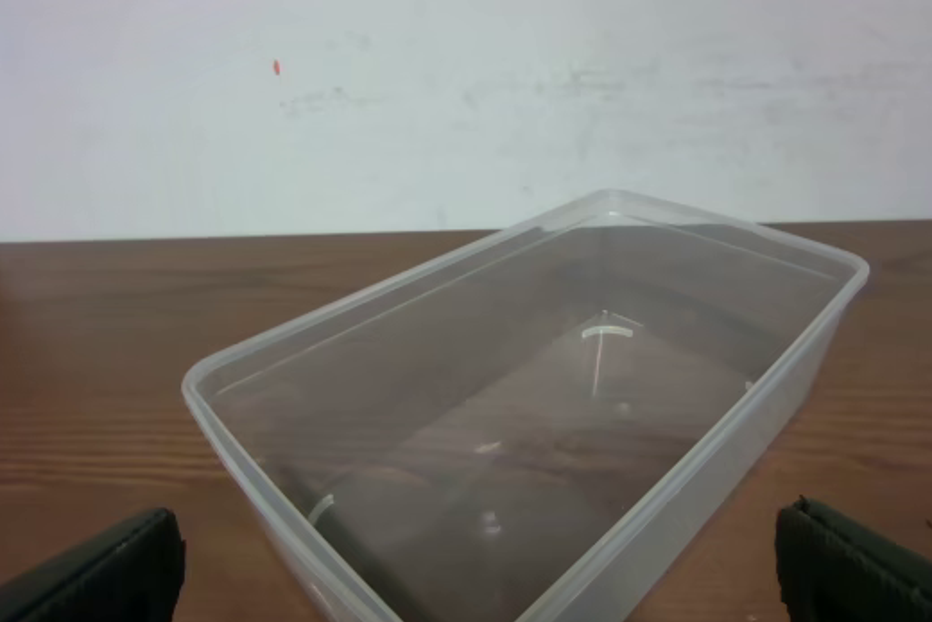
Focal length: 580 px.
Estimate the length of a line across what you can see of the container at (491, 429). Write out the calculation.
Real size ≈ 21.4 cm
Edge pixels: (485, 237), (640, 598)
Size in the image = √((640 − 485)² + (598 − 237)²) = 393 px
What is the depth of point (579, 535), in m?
0.291
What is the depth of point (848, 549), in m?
0.077
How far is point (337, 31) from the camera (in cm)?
51.5
